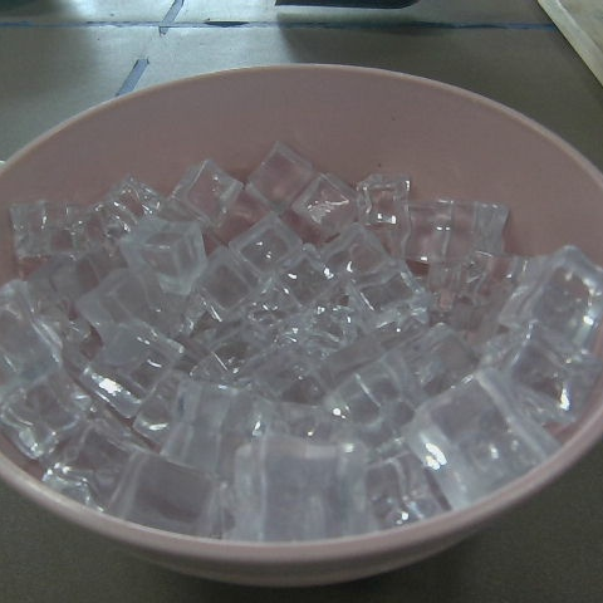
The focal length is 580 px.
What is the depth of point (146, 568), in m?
0.20
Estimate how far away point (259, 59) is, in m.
0.47
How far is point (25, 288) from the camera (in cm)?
15.9
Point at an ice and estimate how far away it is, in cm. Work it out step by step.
Position in the image: (298, 486)
Edges: (234, 488), (363, 488)
Size in the image = 363 - 234 = 129 px
True size ≈ 2.9 cm
Depth = focal length * true size / size in the image = 580 * 2.9 / 129 = 13.0 cm
